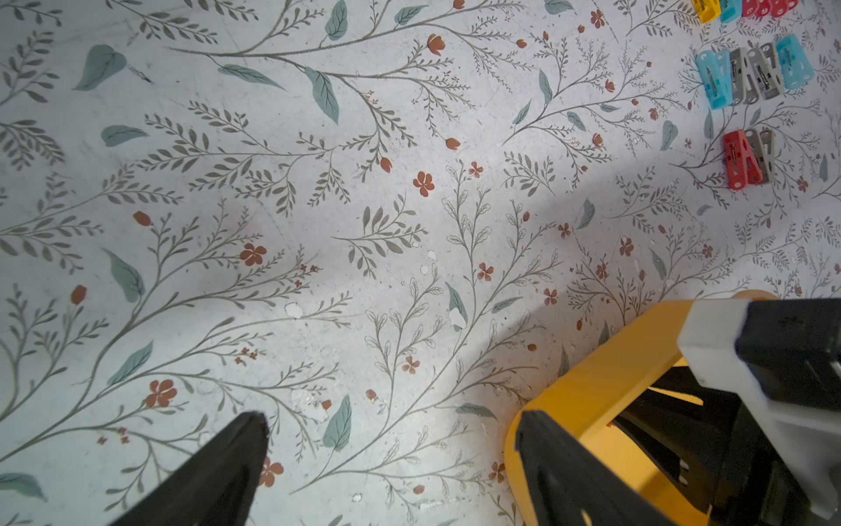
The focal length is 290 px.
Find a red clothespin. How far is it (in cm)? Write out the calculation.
Pixel: (743, 167)
Edge pixels: (731, 132), (746, 184)
Apparent size = √((746 - 731)² + (184 - 132)²) = 54 px
Actual size ≈ 5.5 cm
Depth = focal length × actual size / apparent size = 290 × 5.5 / 54 = 29.5 cm
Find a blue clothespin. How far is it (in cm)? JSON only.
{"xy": [714, 62], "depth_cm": 31.2}
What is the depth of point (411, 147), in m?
0.226
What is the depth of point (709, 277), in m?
0.300
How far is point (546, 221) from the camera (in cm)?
25.3
